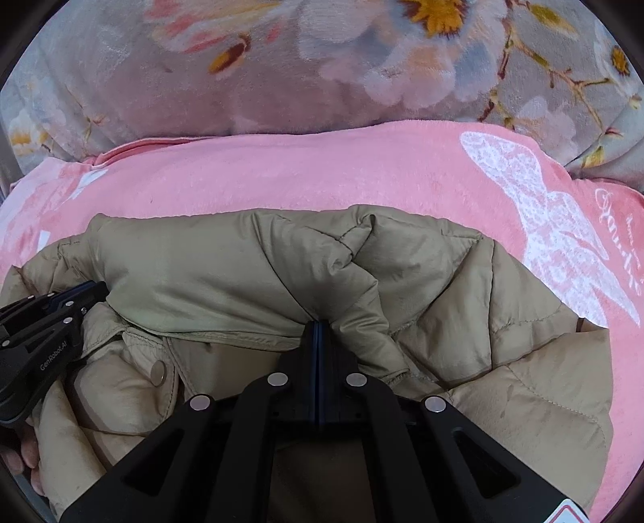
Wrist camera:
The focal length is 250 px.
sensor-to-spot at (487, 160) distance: 0.20 m
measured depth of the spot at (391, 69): 0.18 m
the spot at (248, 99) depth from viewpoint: 0.22 m
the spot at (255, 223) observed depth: 0.10 m
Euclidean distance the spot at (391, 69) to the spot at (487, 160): 0.13 m
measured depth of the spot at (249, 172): 0.18 m
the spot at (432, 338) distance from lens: 0.09 m
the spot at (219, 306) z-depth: 0.10 m
